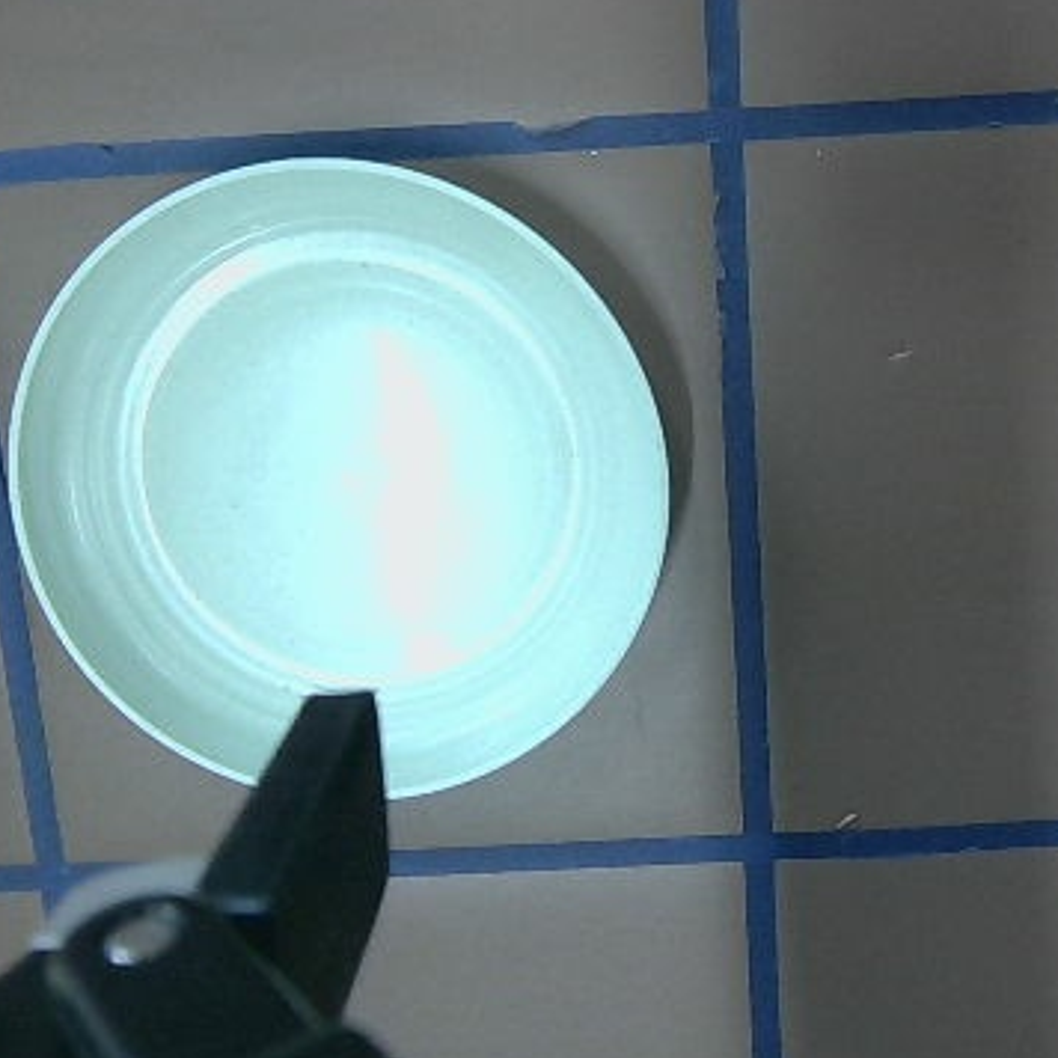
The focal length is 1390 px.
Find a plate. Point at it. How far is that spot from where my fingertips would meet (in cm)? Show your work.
Where the fingertips would meet: at (798, 719), depth ≈ 15.9 cm
Plate: at (334, 444), depth ≈ 43.4 cm
Ahead = object depth - fingertip depth = 43.4 - 15.9 = 27.5 cm
Right of the fingertips ≈ -12.5 cm
Down from the fingertips ≈ -1.9 cm
Total distance = sqrt(ahead^2 + right^2 + down^2) = sqrt(27.5^2 + (-12.5)^2 + (-1.9)^2) = 30.3 cm
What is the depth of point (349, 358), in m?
0.428
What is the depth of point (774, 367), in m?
0.433
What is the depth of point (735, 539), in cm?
44.4
